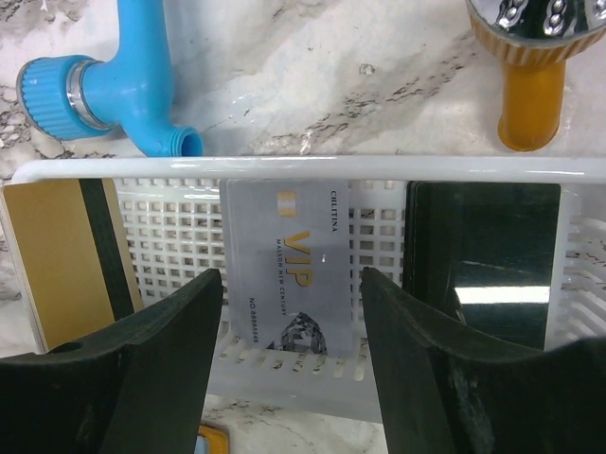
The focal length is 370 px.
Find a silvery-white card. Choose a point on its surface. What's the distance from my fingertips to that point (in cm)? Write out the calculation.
Where the fingertips would meet: pixel (290, 278), depth ≈ 14.9 cm
Silvery-white card: pixel (306, 279), depth ≈ 17.8 cm
Ahead = object depth − fingertip depth = 17.8 − 14.9 = 2.9 cm
Right of the fingertips ≈ 0.6 cm
Down from the fingertips ≈ 0.4 cm
Distance = √(ahead² + right² + down²) = √(2.9² + 0.6² + 0.4²) = 3.0 cm
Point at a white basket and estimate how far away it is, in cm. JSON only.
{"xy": [171, 208], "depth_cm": 20.5}
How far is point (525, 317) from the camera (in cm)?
16.8
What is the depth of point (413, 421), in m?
0.08
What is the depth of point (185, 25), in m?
0.18
